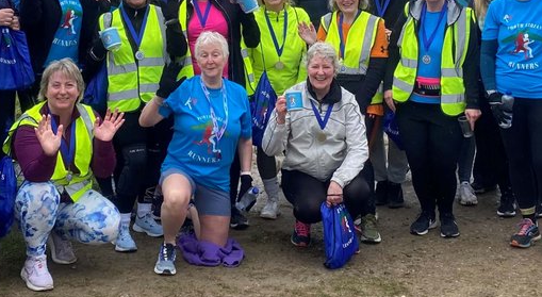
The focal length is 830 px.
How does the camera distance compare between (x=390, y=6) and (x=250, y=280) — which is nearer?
(x=250, y=280)

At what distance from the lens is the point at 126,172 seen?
5.37 meters

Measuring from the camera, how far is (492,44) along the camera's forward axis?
5484 millimetres

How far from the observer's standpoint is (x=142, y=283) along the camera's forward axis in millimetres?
4915

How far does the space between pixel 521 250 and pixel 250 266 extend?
1.73 meters

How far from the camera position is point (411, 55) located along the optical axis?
5.61m

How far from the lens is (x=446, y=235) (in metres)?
5.73

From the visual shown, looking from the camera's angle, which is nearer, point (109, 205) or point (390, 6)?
point (109, 205)

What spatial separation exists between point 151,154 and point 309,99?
3.69 feet

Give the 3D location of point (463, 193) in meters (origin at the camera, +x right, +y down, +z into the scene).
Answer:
(1.47, 0.34, 6.53)

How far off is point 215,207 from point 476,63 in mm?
1988

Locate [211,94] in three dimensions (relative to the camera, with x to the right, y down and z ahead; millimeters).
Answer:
(-376, -342, 5219)

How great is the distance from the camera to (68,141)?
485cm

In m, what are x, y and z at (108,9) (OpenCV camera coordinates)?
(-1.12, -0.95, 5.61)

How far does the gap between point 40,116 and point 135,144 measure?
2.48 feet

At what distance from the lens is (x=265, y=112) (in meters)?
5.80

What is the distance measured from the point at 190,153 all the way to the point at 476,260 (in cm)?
190

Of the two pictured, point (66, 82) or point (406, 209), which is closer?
point (66, 82)

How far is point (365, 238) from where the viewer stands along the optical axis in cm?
565

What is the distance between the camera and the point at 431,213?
589cm

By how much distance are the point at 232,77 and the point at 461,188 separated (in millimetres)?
2097
